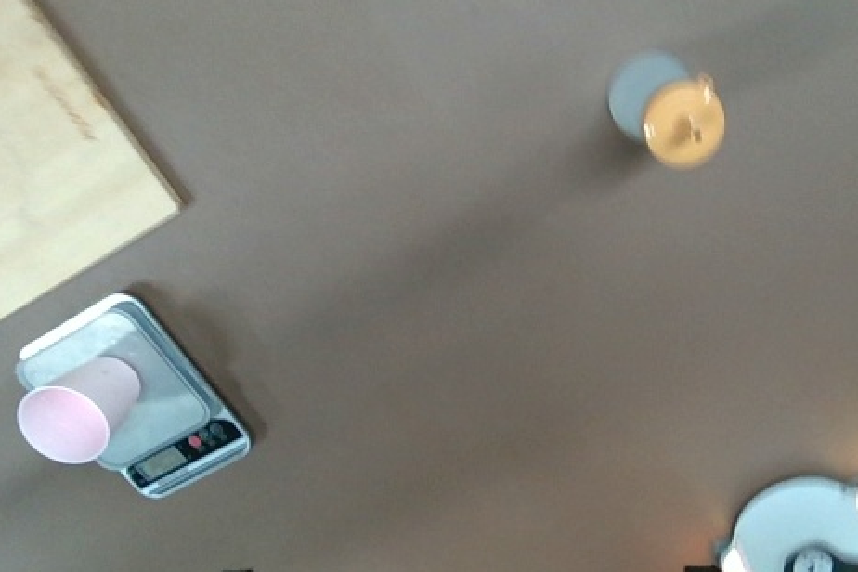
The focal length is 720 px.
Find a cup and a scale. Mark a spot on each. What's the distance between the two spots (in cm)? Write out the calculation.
Cup: pixel (67, 418), depth ≈ 60.9 cm
Scale: pixel (179, 433), depth ≈ 72.4 cm
Gap across the image ≈ 5.2 cm
Depth gap = 72.4 - 60.9 = 11.5 cm
Straight-line distance = √(gap across the image² + depth gap²) = √(5.2² + 11.5²) = 12.6 cm
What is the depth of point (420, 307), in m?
0.70
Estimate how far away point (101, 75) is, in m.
0.62
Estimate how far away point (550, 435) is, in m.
0.76
